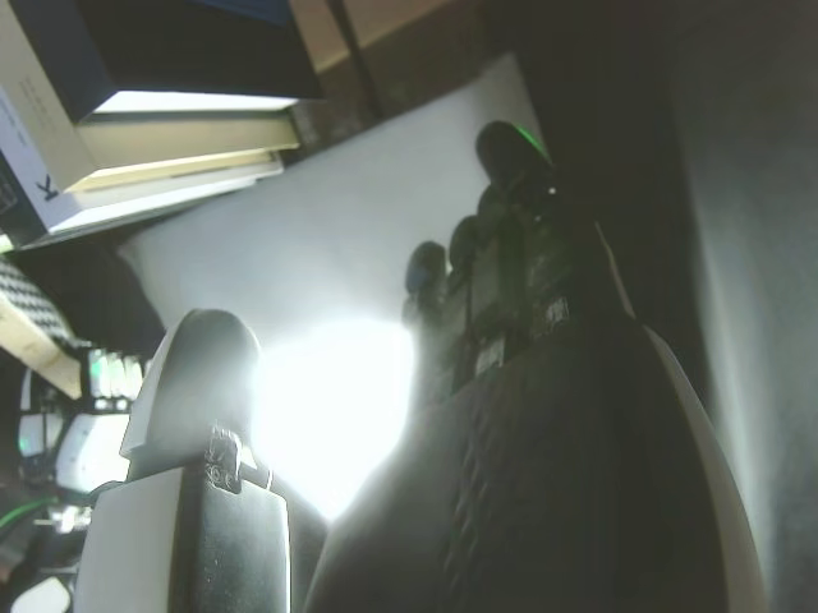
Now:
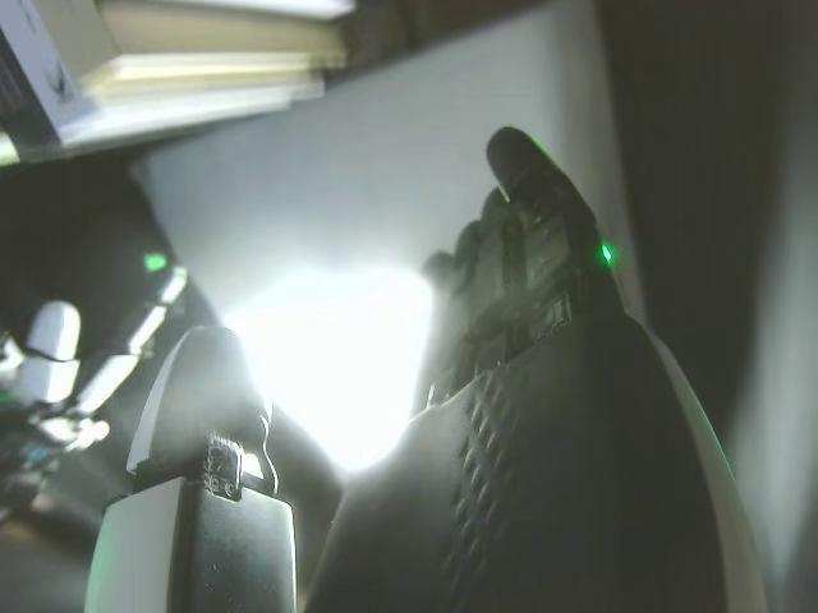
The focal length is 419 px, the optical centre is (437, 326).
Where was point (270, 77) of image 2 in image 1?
[230, 162]
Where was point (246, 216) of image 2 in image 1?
[225, 282]
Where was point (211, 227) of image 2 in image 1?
[193, 296]
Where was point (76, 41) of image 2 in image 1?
[58, 150]
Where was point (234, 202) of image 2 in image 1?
[214, 271]
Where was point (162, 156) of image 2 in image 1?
[146, 235]
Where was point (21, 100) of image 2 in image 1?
[13, 198]
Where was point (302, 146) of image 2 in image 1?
[272, 216]
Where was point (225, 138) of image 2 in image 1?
[203, 214]
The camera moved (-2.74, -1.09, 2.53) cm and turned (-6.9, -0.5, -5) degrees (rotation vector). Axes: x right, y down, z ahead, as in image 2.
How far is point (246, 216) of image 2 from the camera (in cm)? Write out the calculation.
In image 1: (225, 282)
Lens distortion: small
Without the rotation = (225, 282) rotated by (6.9, 0.5, 5) degrees = (232, 212)
Disparity in x = 232 - 246 = -14 px
Pixels from centre = 232 - 437 = -205 px
Depth = (focal length · move right - pixels from centre · move ahead) / disparity = (419 · (-2.74) - (-205) · 2.53) / (-14) = (-1148.06 - (-518.65)) / (-14) = -629.41 / (-14) = 45.0 cm
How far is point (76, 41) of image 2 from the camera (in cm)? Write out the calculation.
In image 1: (58, 150)
Lens distortion: too large to triangulate
Depth ≈ 13.8 cm
